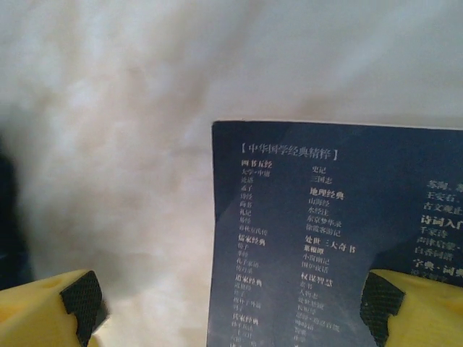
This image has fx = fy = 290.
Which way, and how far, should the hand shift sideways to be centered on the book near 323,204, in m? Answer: right by 0.032
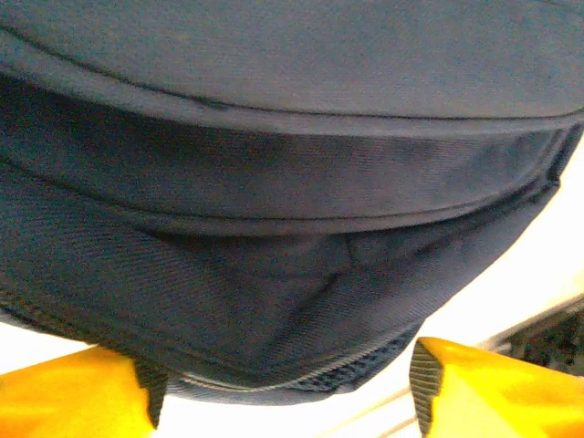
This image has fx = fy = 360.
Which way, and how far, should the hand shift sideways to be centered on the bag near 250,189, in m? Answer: left by 0.010
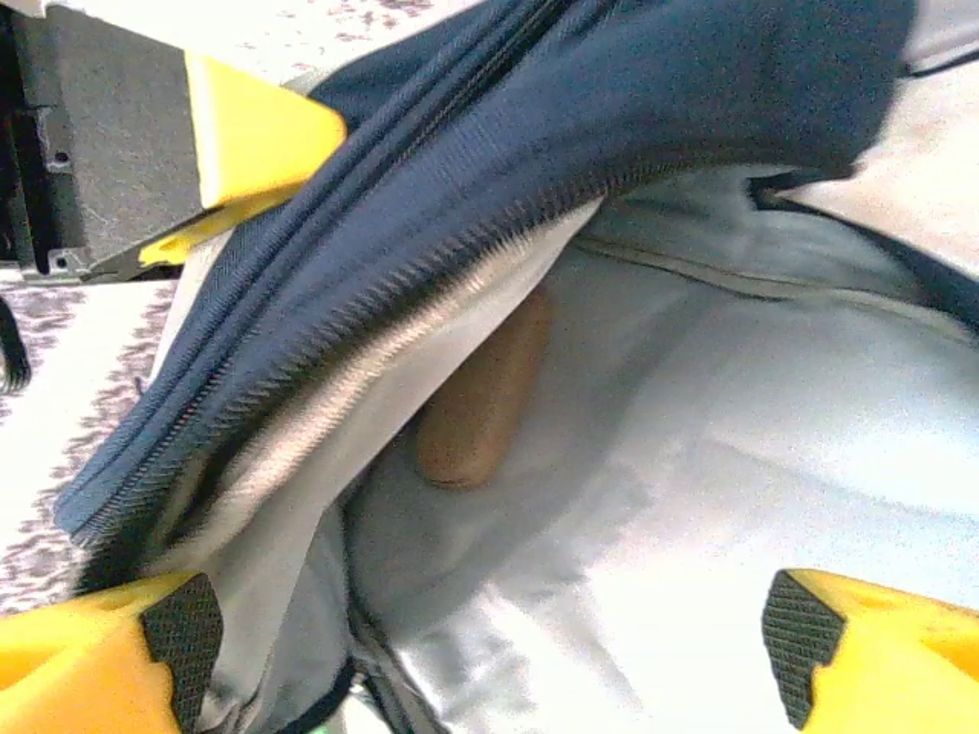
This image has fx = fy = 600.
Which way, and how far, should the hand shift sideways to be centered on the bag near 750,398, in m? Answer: right by 0.144
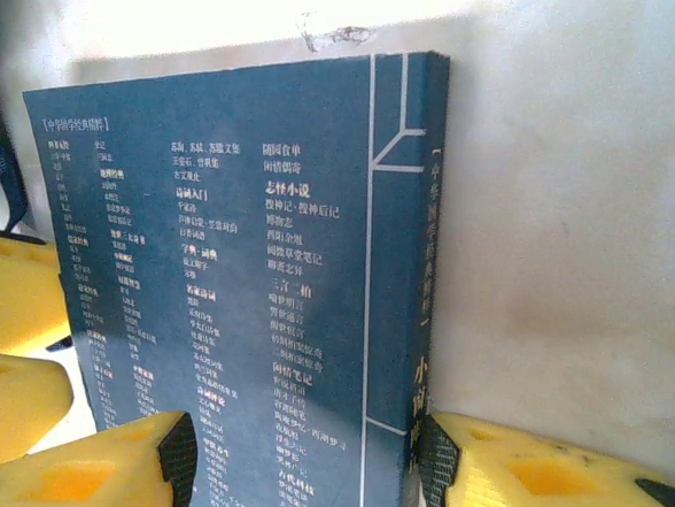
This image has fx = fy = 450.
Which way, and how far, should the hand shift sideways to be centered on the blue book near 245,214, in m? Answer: left by 0.014
